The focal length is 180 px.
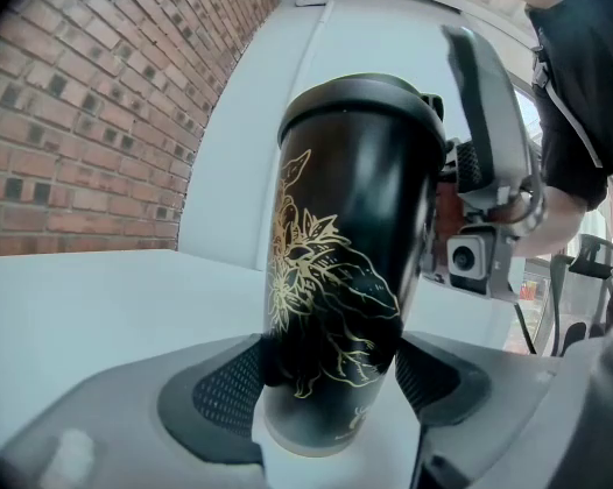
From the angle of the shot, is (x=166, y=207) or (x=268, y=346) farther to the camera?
(x=166, y=207)

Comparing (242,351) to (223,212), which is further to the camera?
(223,212)

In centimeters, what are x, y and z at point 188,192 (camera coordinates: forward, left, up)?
(64.4, 48.3, 21.0)

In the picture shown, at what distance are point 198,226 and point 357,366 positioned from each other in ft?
2.348

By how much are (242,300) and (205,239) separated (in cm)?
43.5

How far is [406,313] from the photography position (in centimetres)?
8.2

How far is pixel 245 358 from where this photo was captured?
0.277 ft

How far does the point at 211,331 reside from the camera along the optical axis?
0.181 m

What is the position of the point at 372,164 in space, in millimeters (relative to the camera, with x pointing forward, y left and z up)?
(68, -27, 34)

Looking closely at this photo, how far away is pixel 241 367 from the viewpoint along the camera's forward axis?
0.264 ft

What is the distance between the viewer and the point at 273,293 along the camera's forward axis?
0.297 ft

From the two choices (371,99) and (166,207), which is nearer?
(371,99)

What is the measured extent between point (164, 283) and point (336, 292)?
352 millimetres

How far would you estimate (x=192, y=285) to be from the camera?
30.9 centimetres

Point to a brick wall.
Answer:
(90,108)

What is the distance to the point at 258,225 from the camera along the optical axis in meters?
0.573

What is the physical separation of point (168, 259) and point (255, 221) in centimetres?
29.3

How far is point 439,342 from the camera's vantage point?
0.246ft
